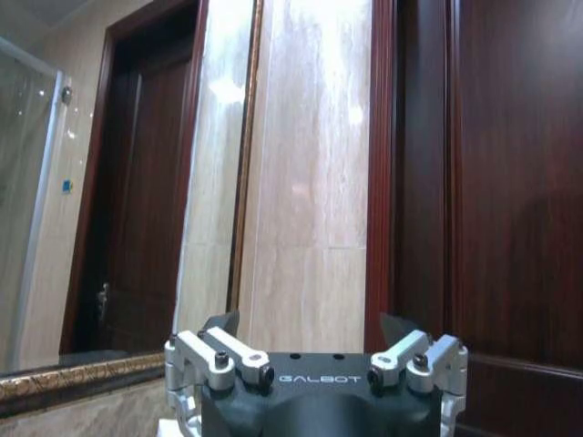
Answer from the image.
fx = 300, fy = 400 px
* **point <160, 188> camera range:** 134.8 cm
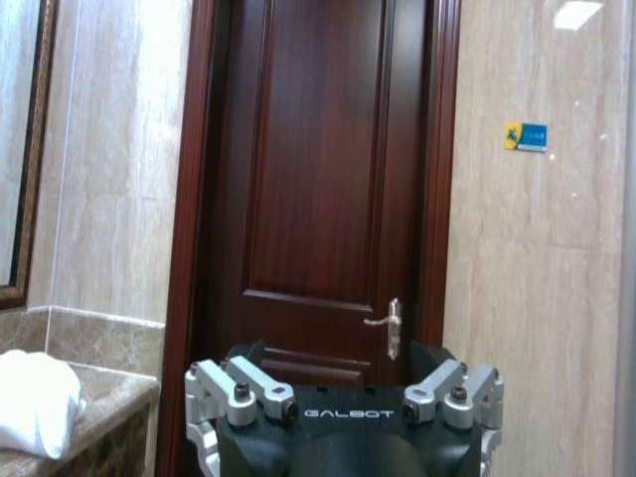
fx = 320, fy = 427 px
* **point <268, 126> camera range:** 107.2 cm
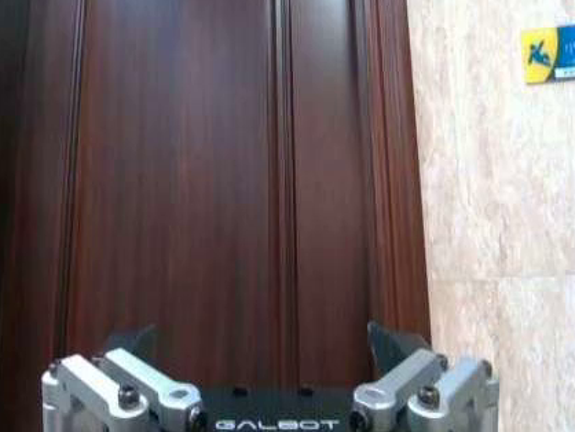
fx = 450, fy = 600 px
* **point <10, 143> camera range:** 80.7 cm
